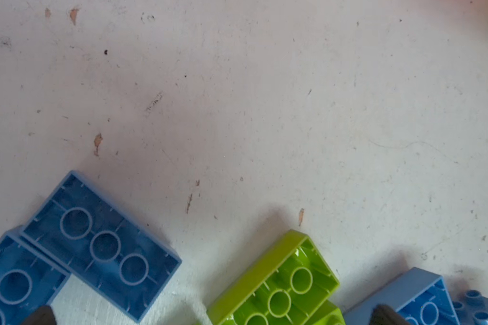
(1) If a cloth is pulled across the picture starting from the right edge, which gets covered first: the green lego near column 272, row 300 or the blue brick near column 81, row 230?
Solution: the green lego
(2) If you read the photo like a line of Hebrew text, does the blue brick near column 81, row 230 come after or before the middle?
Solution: after
